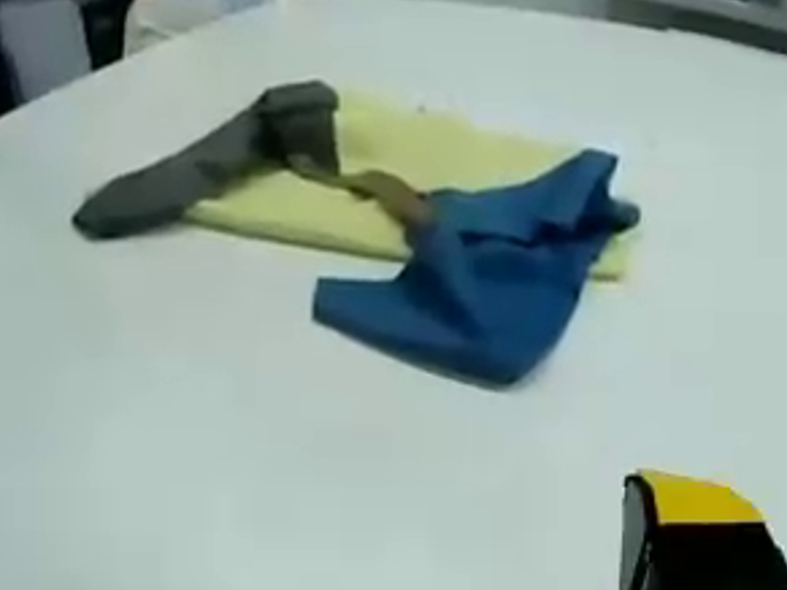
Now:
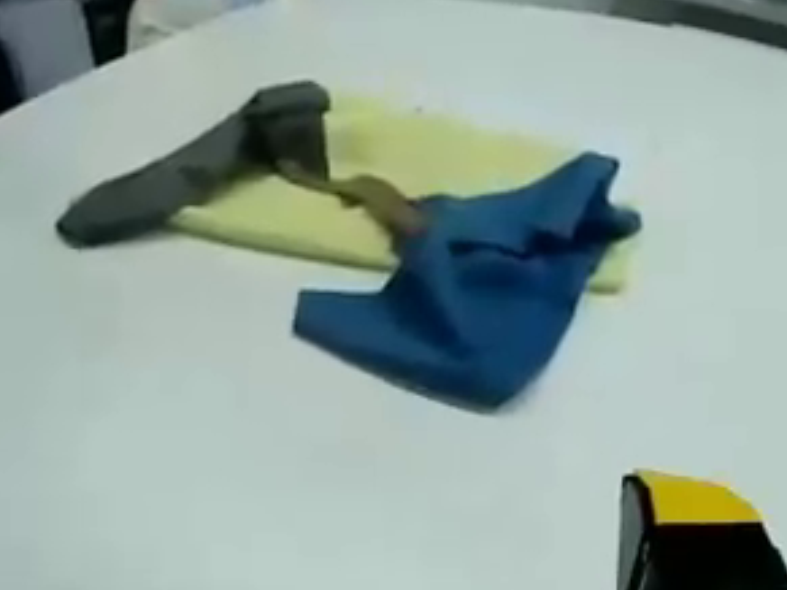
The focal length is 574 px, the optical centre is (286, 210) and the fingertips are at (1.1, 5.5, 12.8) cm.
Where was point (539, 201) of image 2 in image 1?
[543, 195]
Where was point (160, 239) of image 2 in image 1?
[176, 232]
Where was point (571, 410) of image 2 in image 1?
[578, 392]
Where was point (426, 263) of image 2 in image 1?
[437, 252]
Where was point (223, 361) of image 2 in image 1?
[233, 352]
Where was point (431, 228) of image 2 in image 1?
[440, 220]
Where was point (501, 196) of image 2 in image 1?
[507, 190]
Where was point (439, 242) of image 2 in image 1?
[449, 232]
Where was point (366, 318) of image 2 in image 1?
[384, 303]
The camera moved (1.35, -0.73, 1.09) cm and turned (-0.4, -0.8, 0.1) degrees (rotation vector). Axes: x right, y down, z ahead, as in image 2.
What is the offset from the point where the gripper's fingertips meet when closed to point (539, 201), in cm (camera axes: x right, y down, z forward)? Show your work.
In image 1: (543, 195)
Lens distortion: too large to triangulate
Depth ≈ 31.9 cm
Right of the camera ≈ 15.1 cm
Down from the camera ≈ -0.5 cm
Offset = (right, down, depth) - fingertips = (15.1, -0.5, 31.9) - (1.1, 5.5, 12.8) = (14.0, -6.0, 19.1) cm
Would the fingertips close on that exact spot? no
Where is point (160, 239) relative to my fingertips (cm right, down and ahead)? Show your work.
In image 1: (176, 232)
Lens distortion: small
Corrected for the turn = (176, 232) rotated by (0.4, 0.8, -0.1) degrees = (184, 228)
Shift in x = 184 - 160 = 24 px
Pixels from centre = 184 - 286 = -102 px
Depth = (focal length · move right - pixels from centre · move ahead) / shift = (574 · 1.35 - (-102) · 1.09) / 24 = (774.9 - (-111.18)) / 24 = 886.08 / 24 = 36.9 cm
Right of the camera = (x - centre x) · depth / focal length = (160 - 286) · 36.9 / 574 = -8.1 cm
Down from the camera = (y - centre y) · depth / focal length = (239 - 210) · 36.9 / 574 = 1.9 cm
Offset = (right, down, depth) - fingertips = (-8.1, 1.9, 36.9) - (1.1, 5.5, 12.8) = (-9.2, -3.6, 24.1) cm
Would the fingertips close on that exact spot? no
